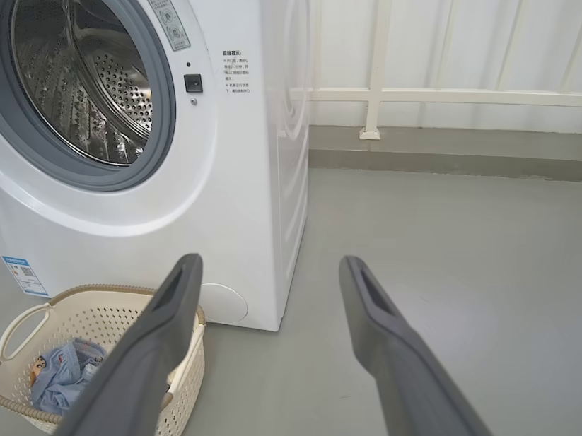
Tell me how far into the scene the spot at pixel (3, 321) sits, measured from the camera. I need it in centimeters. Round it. 66
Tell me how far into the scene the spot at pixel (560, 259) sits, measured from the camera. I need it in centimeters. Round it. 77
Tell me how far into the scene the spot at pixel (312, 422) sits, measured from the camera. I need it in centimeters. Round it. 50
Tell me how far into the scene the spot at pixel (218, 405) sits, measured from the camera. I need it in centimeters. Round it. 52
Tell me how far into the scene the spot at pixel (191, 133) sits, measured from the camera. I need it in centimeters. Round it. 44
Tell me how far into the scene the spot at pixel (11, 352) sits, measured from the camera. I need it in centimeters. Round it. 47
